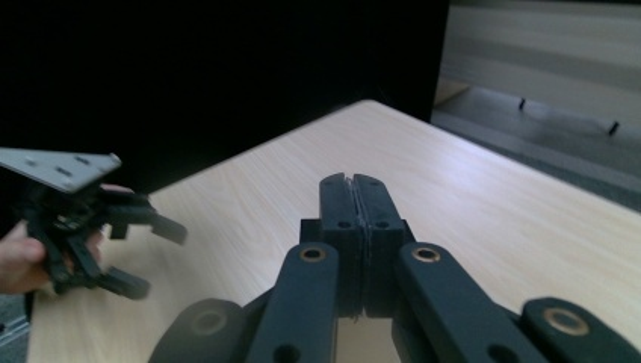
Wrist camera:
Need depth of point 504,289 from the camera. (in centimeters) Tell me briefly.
It's about 31.0 centimeters away.
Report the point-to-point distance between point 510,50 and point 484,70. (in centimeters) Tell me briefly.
14.4 centimeters or so.
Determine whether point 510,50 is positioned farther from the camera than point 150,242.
yes
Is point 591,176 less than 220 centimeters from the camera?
yes
